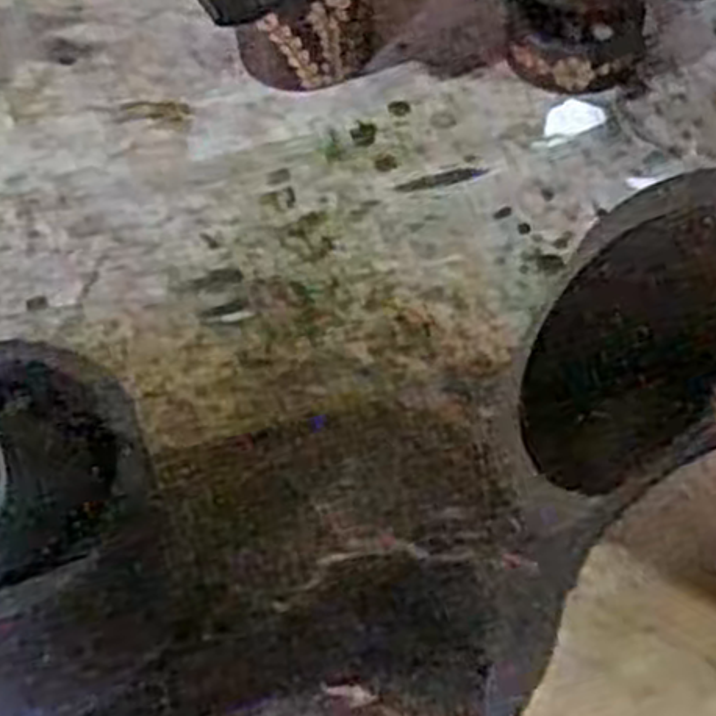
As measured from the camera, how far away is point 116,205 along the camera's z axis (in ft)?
1.954

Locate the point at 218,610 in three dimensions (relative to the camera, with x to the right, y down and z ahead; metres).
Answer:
(-0.051, 0.092, 0.467)

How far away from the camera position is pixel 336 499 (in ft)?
1.644

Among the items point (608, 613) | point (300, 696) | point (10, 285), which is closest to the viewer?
point (608, 613)

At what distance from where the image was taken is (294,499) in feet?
1.641

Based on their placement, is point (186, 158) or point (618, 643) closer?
point (618, 643)

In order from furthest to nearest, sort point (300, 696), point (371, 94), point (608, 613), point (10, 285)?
point (371, 94), point (10, 285), point (300, 696), point (608, 613)

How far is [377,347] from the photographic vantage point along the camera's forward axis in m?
0.544

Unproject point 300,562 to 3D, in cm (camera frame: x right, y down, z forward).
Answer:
(-2.2, 7.8, 48.5)

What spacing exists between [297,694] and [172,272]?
0.207m

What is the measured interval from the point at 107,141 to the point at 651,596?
464 mm

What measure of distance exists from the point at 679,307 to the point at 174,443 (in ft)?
0.965

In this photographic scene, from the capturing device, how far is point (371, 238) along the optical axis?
578 mm

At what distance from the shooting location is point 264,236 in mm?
582

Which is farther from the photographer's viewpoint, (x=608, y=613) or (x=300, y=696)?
(x=300, y=696)

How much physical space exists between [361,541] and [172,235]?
0.185 m

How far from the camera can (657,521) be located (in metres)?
0.209

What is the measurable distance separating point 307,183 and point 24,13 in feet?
0.659

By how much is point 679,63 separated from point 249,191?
0.238 m

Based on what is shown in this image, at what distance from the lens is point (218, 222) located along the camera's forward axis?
588mm

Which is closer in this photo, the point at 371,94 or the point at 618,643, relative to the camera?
the point at 618,643

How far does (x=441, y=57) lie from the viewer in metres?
0.635

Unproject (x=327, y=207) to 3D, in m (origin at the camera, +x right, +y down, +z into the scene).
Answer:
(-0.015, -0.073, 0.590)
